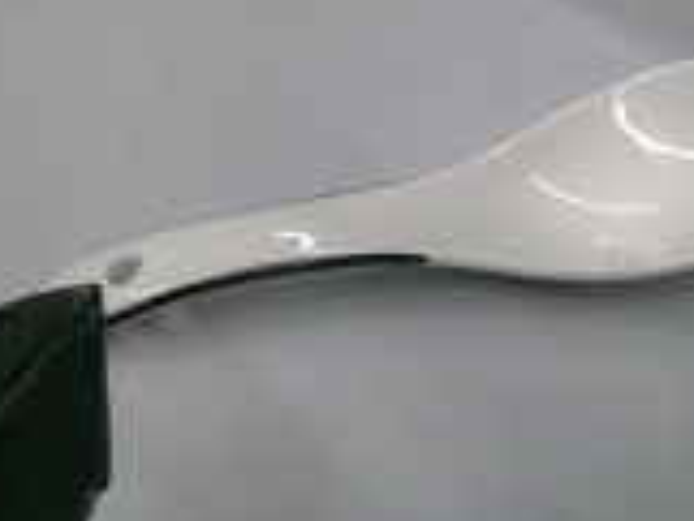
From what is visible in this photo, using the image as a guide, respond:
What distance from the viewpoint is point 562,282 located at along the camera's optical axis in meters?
0.156

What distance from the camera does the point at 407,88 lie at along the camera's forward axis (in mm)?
191

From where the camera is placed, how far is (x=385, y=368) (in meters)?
0.149

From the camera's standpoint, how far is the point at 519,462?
0.445 ft

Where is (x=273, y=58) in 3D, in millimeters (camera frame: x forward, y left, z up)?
(202, 16, 44)

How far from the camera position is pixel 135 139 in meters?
0.190

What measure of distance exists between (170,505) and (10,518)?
0.224 ft

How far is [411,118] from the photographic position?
18.5 cm

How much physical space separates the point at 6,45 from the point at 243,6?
5.5 cm

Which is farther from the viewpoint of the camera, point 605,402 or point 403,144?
point 403,144

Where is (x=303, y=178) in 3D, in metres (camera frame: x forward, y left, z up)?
(0.178, 0.008, 0.015)

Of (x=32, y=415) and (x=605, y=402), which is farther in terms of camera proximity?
(x=605, y=402)

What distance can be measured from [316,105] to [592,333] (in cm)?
7.5

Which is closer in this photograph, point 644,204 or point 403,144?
point 644,204

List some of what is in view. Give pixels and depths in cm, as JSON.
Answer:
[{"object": "white ceramic spoon", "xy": [532, 195], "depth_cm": 15.4}]

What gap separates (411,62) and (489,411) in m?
0.085

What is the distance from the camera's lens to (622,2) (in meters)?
0.202

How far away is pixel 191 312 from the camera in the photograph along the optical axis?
0.161 metres
